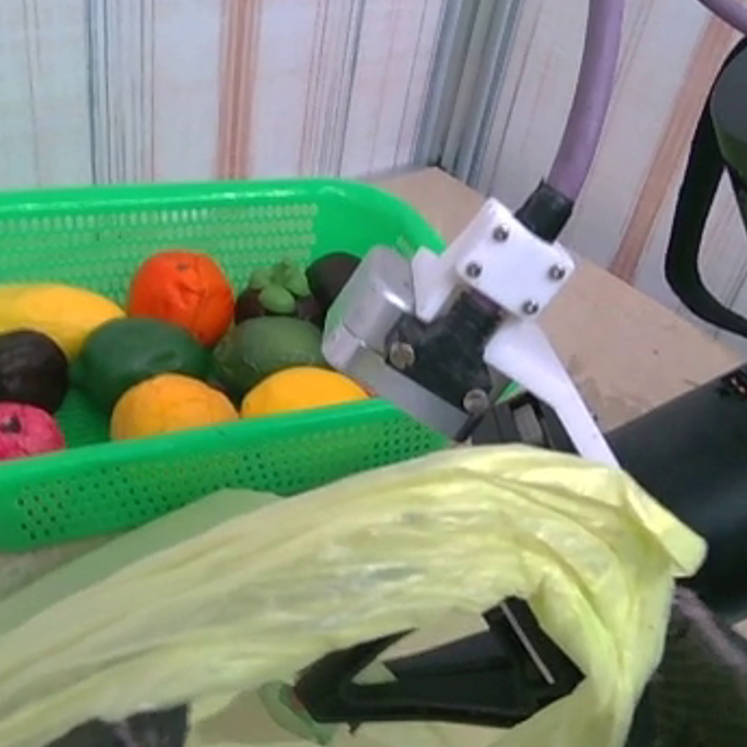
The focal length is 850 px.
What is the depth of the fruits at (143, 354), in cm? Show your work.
Actual span ≈ 7.9 cm
Edges: (73, 382), (192, 336)
Span in pixels = √((192 − 73)² + (382 − 336)²) = 128 px
Depth = focal length × actual span / span in pixels = 850 × 7.9 / 128 = 52.5 cm
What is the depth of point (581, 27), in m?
0.847
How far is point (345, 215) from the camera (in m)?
0.665
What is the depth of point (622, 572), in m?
0.101
